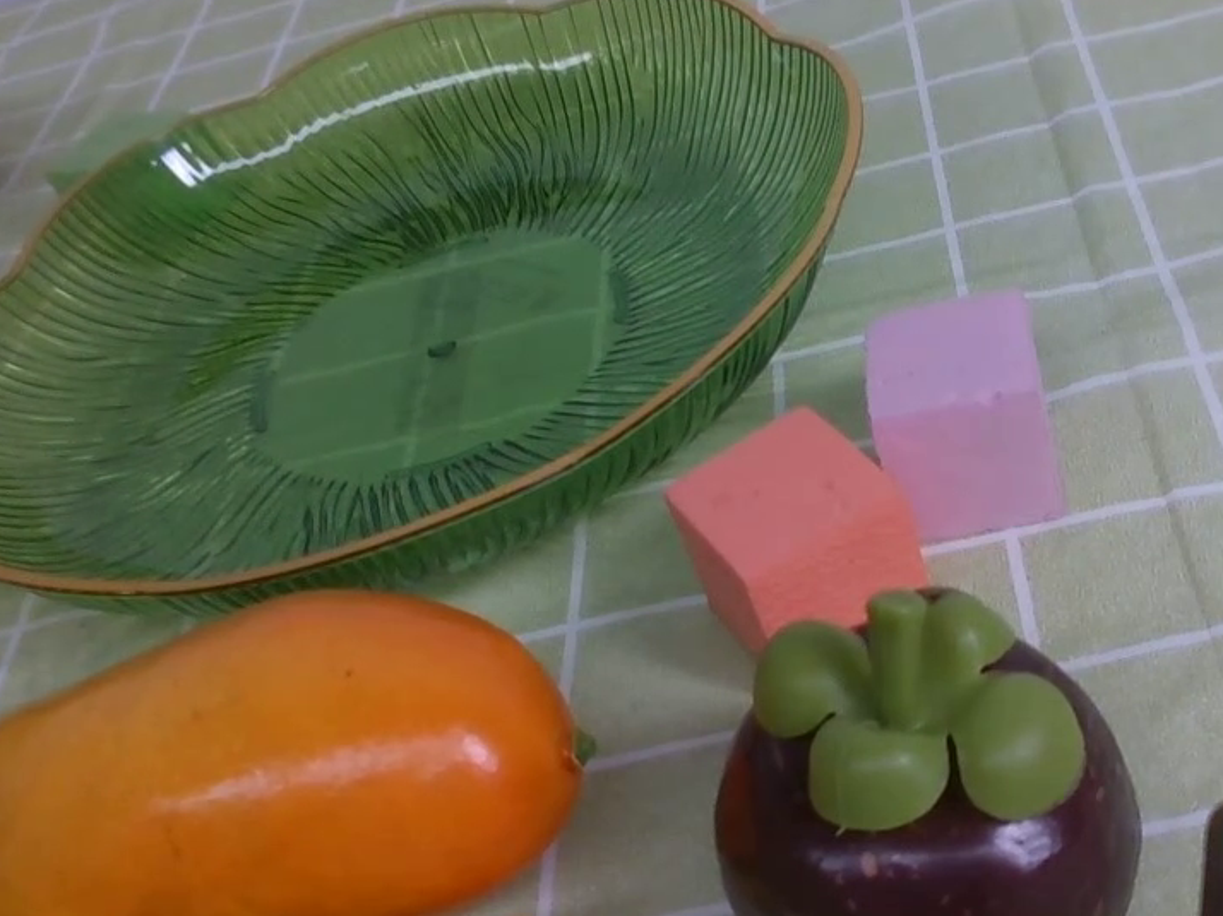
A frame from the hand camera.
Operator: What's your best estimate of how long the pink cube at column 953, row 363 is?
A. 49 millimeters B. 25 millimeters C. 97 millimeters
Robot: A.
Operator: What's the minimum gripper opening that fits around the pink cube at column 953, row 363?
A. 34 millimeters B. 54 millimeters
Robot: A.
Operator: Out of the pink cube at column 953, row 363 and the mangosteen, which one is the farther away?
A. the mangosteen B. the pink cube
Robot: B.
